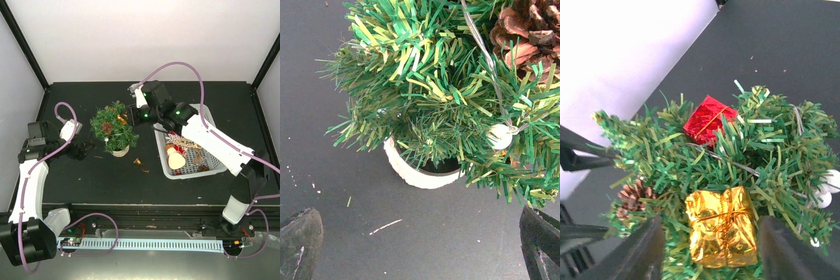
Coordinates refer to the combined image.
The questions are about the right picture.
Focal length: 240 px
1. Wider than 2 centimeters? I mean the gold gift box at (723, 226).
yes
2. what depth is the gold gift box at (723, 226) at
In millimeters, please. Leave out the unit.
114
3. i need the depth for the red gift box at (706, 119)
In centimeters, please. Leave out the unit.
16.9
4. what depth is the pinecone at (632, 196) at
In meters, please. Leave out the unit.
0.160
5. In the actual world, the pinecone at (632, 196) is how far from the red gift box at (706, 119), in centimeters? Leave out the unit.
7.3
